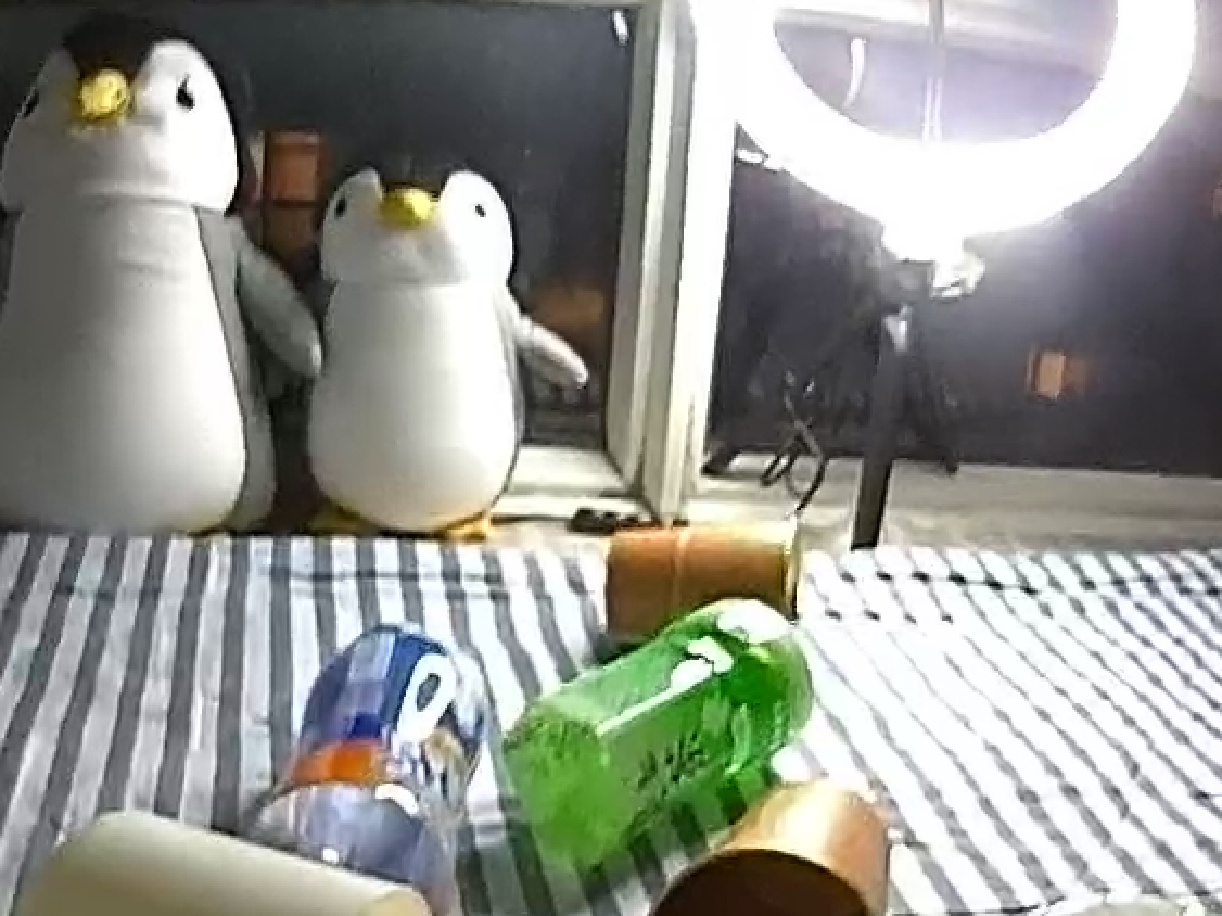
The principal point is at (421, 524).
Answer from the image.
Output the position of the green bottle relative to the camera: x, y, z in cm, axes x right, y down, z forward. (9.2, 6.0, 47.8)
